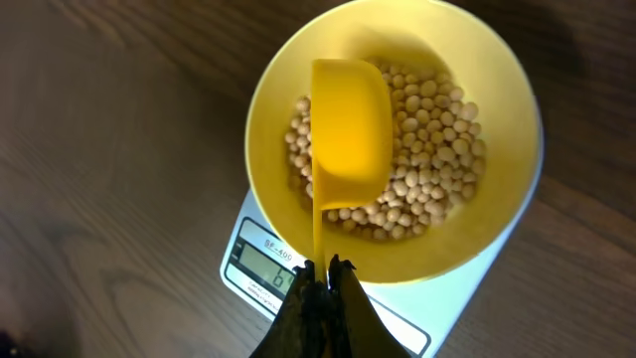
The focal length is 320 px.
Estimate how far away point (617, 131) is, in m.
0.17
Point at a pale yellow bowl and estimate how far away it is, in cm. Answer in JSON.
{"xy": [497, 80], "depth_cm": 12.2}
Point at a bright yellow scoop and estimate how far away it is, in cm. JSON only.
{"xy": [348, 130], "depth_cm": 11.5}
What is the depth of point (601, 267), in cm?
17.0
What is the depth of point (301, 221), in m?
0.16
